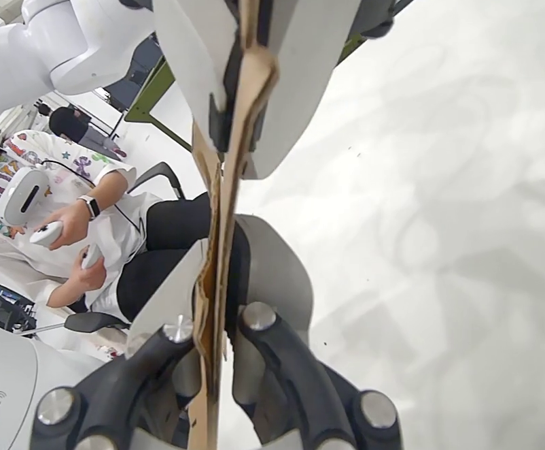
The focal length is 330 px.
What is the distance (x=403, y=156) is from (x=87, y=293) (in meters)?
0.861

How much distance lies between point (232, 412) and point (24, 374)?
10.67 inches

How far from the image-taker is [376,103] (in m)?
0.399

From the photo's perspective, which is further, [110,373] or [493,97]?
[493,97]

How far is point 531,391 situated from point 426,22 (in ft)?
1.281

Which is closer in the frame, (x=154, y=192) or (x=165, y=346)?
(x=165, y=346)

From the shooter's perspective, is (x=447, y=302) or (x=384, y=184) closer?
(x=447, y=302)

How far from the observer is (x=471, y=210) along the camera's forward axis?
0.855 ft

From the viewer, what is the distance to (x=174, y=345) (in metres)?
0.075

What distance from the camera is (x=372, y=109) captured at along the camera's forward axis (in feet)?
1.312

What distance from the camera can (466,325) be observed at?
226mm

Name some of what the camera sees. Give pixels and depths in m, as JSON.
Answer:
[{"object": "white tabletop", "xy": [486, 165], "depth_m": 0.267}]

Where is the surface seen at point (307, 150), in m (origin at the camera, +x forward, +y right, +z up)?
(0.468, 0.048, 0.108)

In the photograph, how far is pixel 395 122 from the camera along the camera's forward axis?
0.361m

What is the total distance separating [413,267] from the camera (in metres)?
0.275

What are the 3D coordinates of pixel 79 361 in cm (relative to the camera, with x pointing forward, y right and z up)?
(46.4, -30.3, -21.2)

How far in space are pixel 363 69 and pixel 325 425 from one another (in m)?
0.471

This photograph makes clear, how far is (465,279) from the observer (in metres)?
0.241
